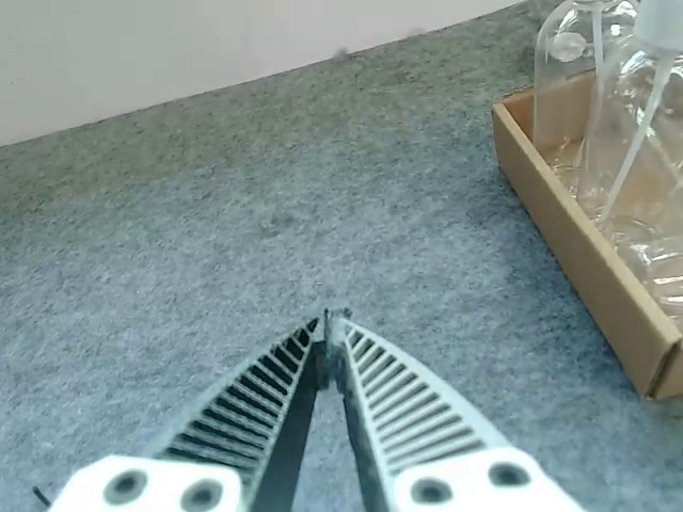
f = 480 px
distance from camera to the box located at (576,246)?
7.5 inches
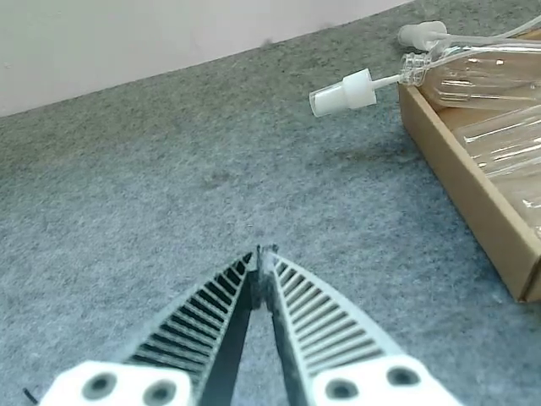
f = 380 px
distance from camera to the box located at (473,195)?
7.6 inches
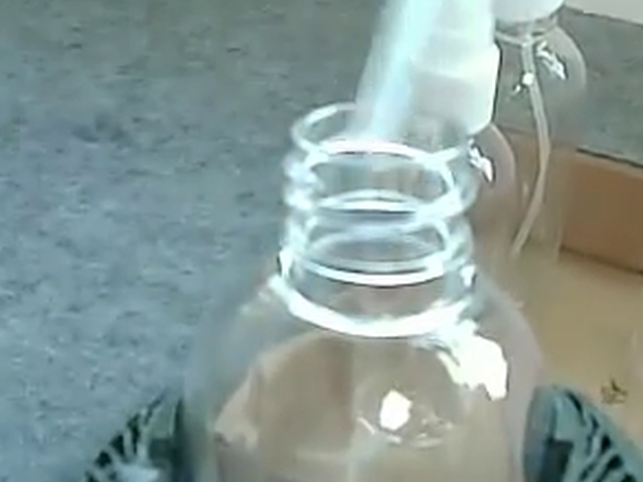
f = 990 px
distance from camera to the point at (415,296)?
4.0 inches
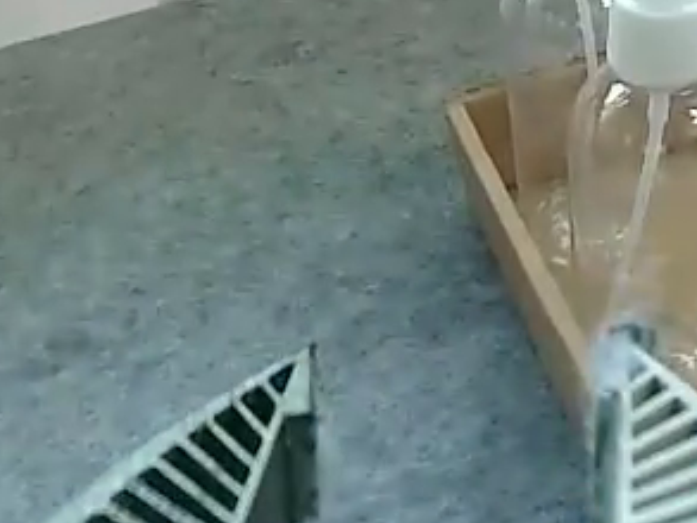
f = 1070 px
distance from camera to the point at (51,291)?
14.4 inches
